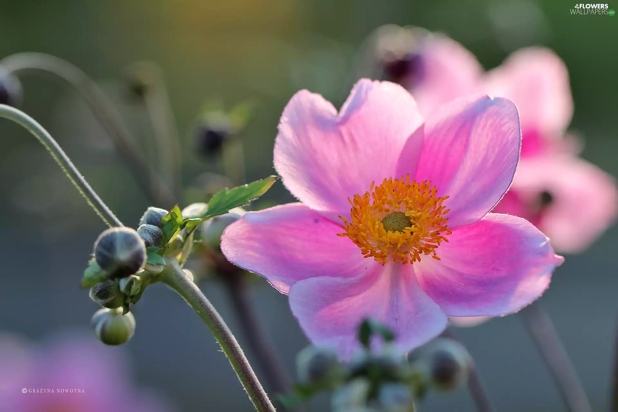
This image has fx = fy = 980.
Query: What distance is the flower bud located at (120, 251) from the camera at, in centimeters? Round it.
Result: Depth: 15 centimeters.
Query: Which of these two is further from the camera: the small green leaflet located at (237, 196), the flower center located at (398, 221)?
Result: The flower center, I'd say.
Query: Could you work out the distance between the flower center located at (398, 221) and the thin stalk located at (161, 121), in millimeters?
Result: Estimated: 103 millimeters.
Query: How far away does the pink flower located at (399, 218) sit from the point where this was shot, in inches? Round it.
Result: Close to 8 inches.
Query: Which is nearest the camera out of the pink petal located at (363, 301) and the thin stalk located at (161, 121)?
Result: Going with the pink petal.
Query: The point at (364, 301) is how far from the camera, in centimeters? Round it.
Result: The depth is 19 centimeters.
